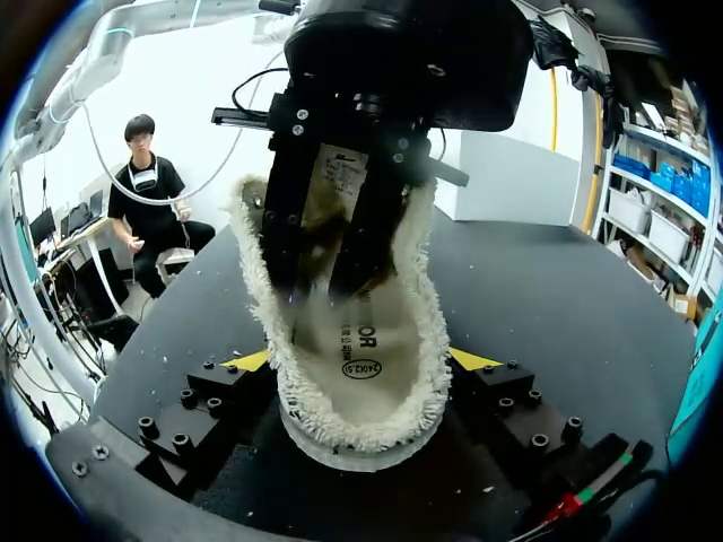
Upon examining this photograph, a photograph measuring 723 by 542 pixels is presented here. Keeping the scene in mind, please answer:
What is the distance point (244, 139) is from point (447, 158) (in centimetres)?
138.0

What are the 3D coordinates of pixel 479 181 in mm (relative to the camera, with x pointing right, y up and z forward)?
(171, 127, 303)

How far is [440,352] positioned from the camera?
0.08 meters

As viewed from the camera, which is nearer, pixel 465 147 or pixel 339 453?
pixel 339 453

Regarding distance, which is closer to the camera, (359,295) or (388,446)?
(388,446)

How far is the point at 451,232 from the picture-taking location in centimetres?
29.4

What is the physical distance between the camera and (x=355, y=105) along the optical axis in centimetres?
7.6

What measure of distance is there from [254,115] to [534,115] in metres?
1.95

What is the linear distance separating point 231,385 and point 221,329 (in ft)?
0.33

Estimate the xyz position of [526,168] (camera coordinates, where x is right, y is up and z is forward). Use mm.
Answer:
(262, 159, 291)

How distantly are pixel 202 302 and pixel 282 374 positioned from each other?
14.4cm

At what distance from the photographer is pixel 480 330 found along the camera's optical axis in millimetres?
145

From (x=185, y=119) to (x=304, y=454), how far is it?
182.3cm

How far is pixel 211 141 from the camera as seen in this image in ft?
3.77

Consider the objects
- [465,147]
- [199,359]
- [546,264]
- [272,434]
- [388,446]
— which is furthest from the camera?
[465,147]

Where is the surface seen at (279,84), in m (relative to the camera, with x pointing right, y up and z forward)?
(-0.487, 1.074, 1.022)

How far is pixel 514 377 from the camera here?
0.207ft

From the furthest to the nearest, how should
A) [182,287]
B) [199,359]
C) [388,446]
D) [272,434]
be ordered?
[182,287], [199,359], [272,434], [388,446]

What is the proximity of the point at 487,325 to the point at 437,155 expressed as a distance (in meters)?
0.32

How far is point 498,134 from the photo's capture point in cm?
26.5

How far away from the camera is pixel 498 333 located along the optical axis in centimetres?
14.0

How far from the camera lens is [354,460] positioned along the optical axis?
0.06 metres
